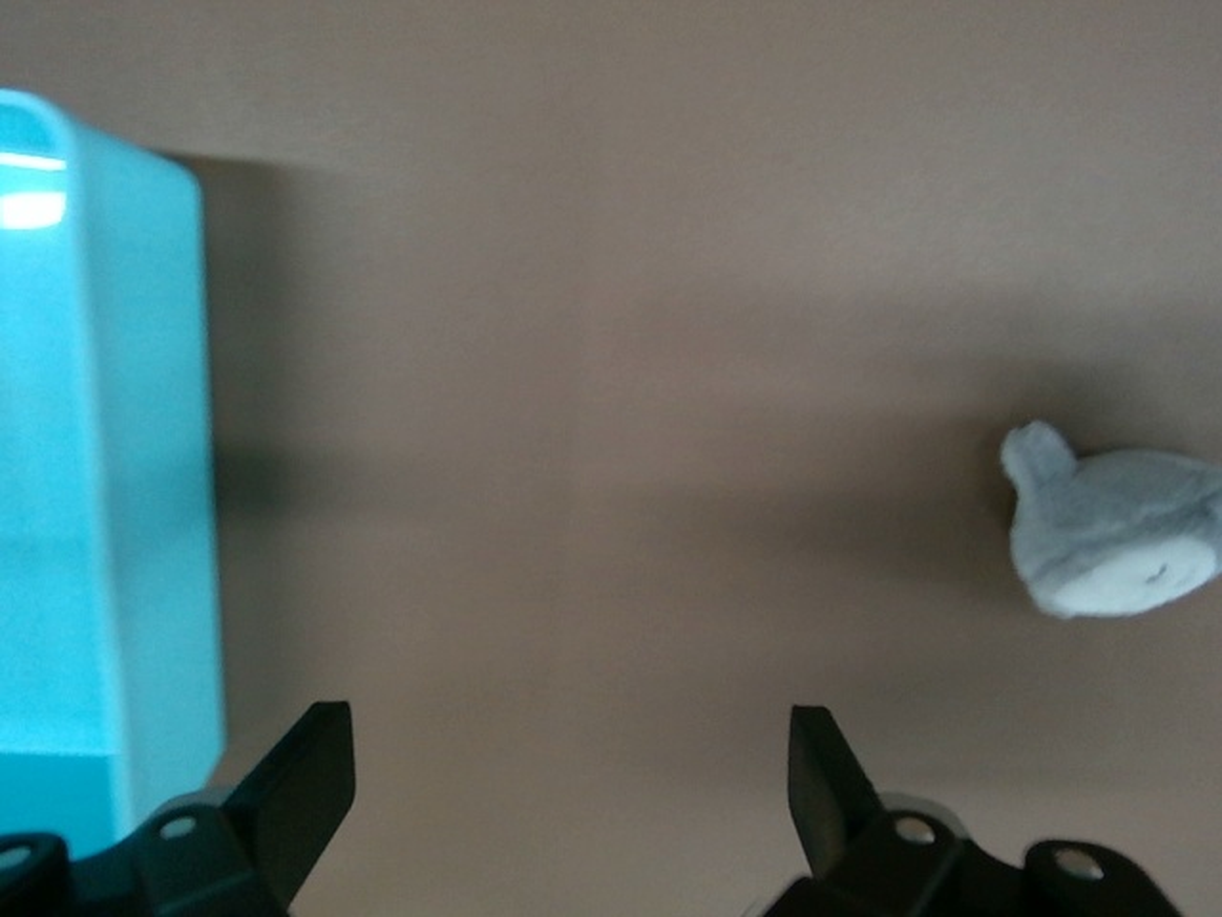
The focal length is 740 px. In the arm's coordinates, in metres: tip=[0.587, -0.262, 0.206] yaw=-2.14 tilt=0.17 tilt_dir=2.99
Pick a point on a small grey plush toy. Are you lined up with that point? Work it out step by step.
Small grey plush toy: pixel (1117, 530)
Going straight down, the gripper lands at: (565, 489)
Error right in the image ≈ 0.252 m
Error up in the image ≈ -0.015 m
Image right, in the arm's axes = (cos(yaw), sin(yaw)) = (cos(-2.14), sin(-2.14)) = (-0.539, -0.842)
Image up, in the arm's axes = (-sin(yaw), cos(yaw)) = (0.842, -0.539)
Move = error right · image right + error up · image up = 0.252 · (-0.539, -0.842) + (-0.015) · (0.842, -0.539) = (-0.148, -0.204) m
Goal = tip + move = (0.587, -0.262) + (-0.148, -0.204) = (0.439, -0.466) m
Length of the move = √((-0.148)² + (-0.204)²) = 0.252 m
Lined up (within 0.02 m)? 0.252 ≥ 0.02, so no
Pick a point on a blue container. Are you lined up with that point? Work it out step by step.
Blue container: pixel (111, 726)
Going straight down, the gripper lands at: (565, 489)
Error right in the image ≈ -0.174 m
Error up in the image ≈ -0.059 m
Image right, in the arm's axes = (cos(yaw), sin(yaw)) = (cos(-2.14), sin(-2.14)) = (-0.539, -0.842)
Image up, in the arm's axes = (-sin(yaw), cos(yaw)) = (0.842, -0.539)
Move = error right · image right + error up · image up = -0.174 · (-0.539, -0.842) + (-0.059) · (0.842, -0.539) = (0.044, 0.178) m
Goal = tip + move = (0.587, -0.262) + (0.044, 0.178) = (0.631, -0.084) m
Length of the move = √(0.044² + 0.178²) = 0.183 m
Lined up (within 0.02 m)? 0.183 ≥ 0.02, so no
